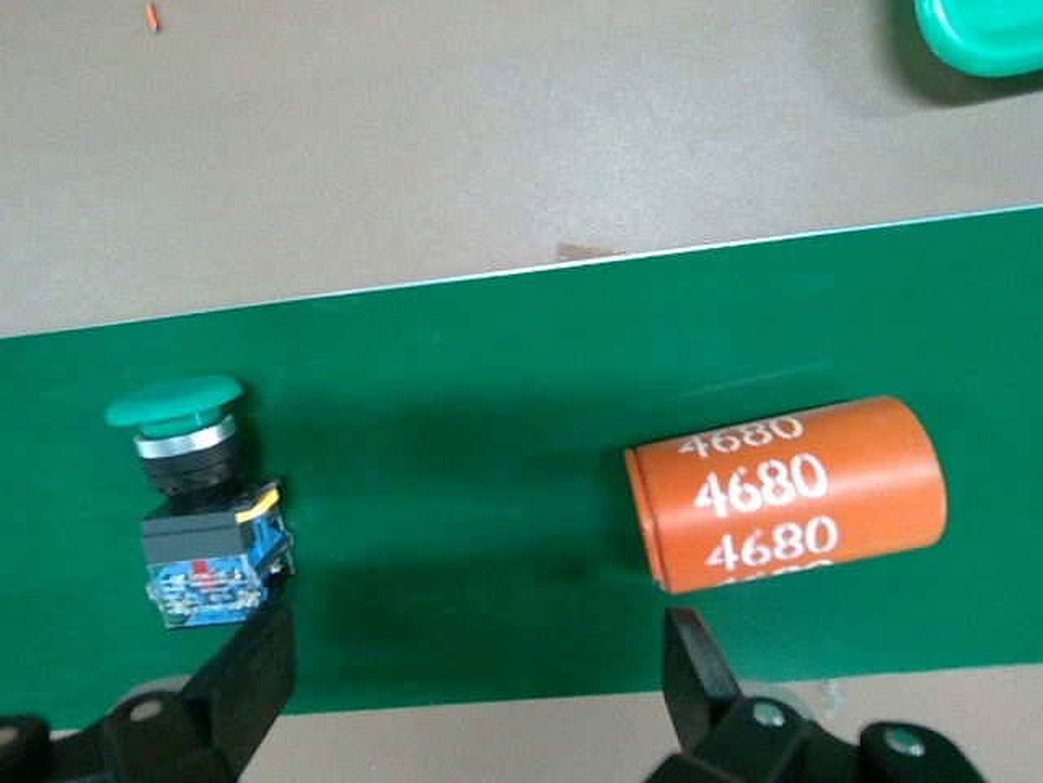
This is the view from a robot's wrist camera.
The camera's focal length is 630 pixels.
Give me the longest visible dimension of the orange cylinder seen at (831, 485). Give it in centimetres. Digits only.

8.2

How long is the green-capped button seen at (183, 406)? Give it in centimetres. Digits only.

4.0

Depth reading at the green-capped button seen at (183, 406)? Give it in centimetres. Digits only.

19.4

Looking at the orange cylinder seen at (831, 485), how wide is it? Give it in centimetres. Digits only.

4.4

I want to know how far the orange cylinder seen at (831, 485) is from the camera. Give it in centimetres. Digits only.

17.3

